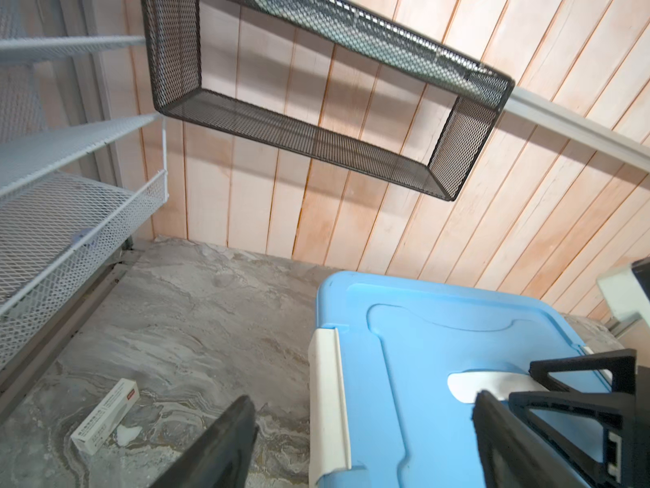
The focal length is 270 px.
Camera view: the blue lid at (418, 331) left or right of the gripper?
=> right
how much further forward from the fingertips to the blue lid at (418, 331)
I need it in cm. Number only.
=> 14.3
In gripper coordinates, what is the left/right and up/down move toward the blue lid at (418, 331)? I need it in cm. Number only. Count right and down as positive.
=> [5.6, 9.6]
